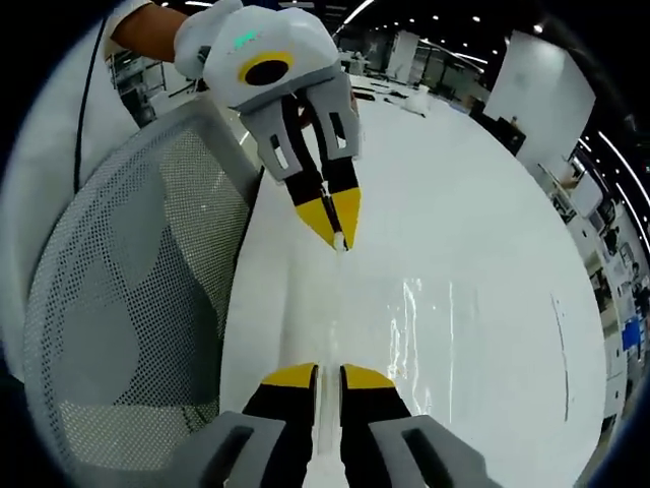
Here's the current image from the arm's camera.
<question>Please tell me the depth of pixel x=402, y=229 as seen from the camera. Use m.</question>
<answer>0.283</answer>
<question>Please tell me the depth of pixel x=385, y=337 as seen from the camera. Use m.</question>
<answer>0.201</answer>
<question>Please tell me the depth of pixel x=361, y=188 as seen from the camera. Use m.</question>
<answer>0.318</answer>
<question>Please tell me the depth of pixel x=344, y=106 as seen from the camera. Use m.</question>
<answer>0.119</answer>
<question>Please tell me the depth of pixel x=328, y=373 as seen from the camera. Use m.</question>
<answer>0.176</answer>
